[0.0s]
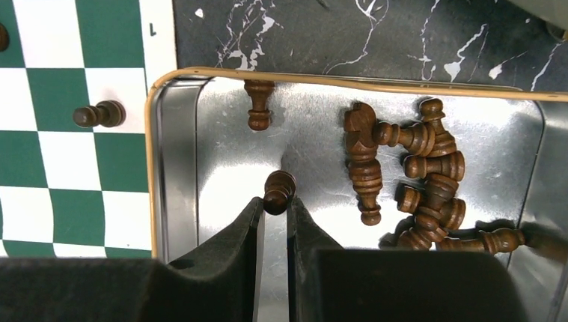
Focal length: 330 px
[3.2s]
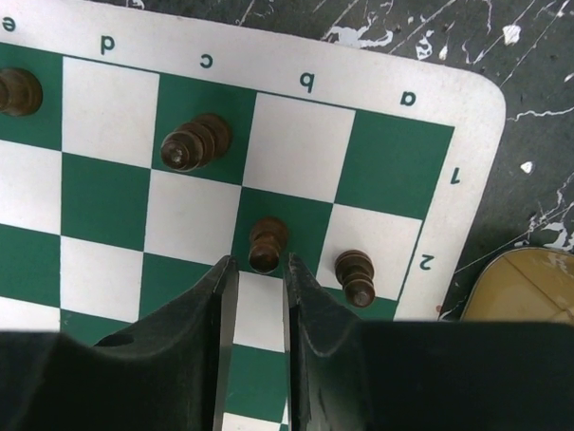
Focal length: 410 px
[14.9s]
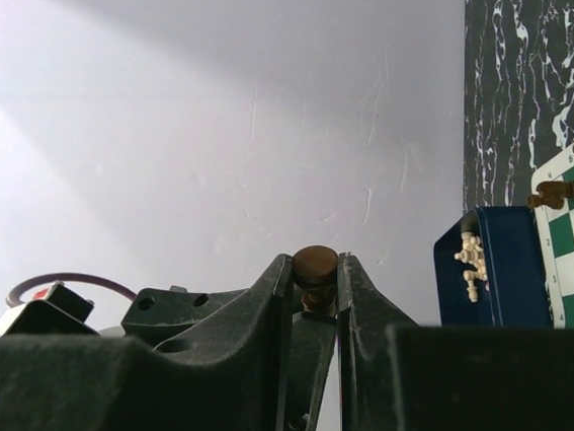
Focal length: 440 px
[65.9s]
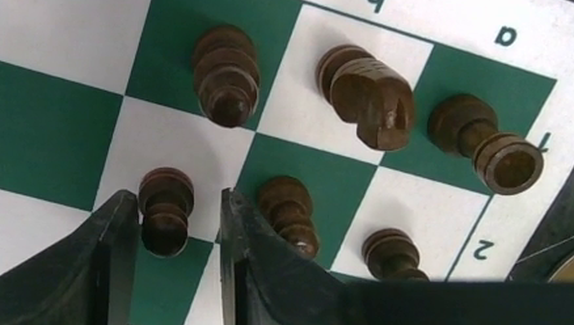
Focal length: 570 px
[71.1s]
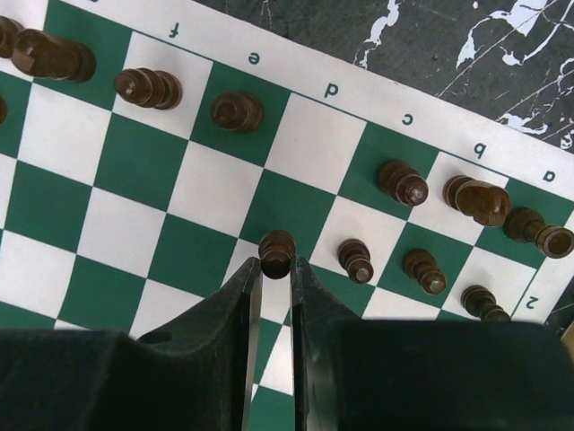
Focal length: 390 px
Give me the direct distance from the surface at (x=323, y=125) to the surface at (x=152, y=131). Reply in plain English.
Straight-line distance, the surface at (x=323, y=125) to the surface at (x=152, y=131): 7.9 centimeters.

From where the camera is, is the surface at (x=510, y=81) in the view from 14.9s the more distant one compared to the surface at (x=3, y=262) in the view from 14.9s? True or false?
false

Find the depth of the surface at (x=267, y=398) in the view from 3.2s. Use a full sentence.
The z-distance from the camera to the surface at (x=267, y=398) in the view from 3.2s is 19.5 centimeters.

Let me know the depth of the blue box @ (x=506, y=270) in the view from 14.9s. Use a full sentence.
From the lens, the blue box @ (x=506, y=270) in the view from 14.9s is about 43.1 centimeters away.

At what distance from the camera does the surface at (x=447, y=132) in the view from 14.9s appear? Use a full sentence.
Looking through the camera, the surface at (x=447, y=132) in the view from 14.9s is about 69.1 centimeters away.

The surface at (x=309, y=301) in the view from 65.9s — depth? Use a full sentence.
Relative to the camera, the surface at (x=309, y=301) in the view from 65.9s sits at a depth of 7.7 centimeters.

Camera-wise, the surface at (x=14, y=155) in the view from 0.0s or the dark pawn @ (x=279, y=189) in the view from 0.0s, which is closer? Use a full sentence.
In the depth comparison of the surface at (x=14, y=155) in the view from 0.0s and the dark pawn @ (x=279, y=189) in the view from 0.0s, the closer one is the dark pawn @ (x=279, y=189) in the view from 0.0s.

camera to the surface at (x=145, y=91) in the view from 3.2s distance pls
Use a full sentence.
The camera depth at the surface at (x=145, y=91) in the view from 3.2s is 15.4 centimeters.

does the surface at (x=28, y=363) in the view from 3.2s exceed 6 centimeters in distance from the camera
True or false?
false

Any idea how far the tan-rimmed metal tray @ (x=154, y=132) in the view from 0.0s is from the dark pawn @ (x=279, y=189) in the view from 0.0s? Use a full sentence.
As the crow flies, the tan-rimmed metal tray @ (x=154, y=132) in the view from 0.0s to the dark pawn @ (x=279, y=189) in the view from 0.0s is 5.8 centimeters.

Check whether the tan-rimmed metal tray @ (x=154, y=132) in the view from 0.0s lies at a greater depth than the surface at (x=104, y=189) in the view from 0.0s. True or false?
false

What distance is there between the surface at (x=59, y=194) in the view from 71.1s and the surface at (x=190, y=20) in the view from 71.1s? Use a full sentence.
As the crow flies, the surface at (x=59, y=194) in the view from 71.1s to the surface at (x=190, y=20) in the view from 71.1s is 10.3 centimeters.

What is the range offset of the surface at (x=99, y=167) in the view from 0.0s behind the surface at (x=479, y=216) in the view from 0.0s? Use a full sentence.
How much farther the surface at (x=99, y=167) in the view from 0.0s is than the surface at (x=479, y=216) in the view from 0.0s from the camera: 2.6 centimeters.

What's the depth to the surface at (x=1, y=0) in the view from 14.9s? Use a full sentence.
Along the camera's viewing axis, the surface at (x=1, y=0) in the view from 14.9s is 70.6 centimeters out.

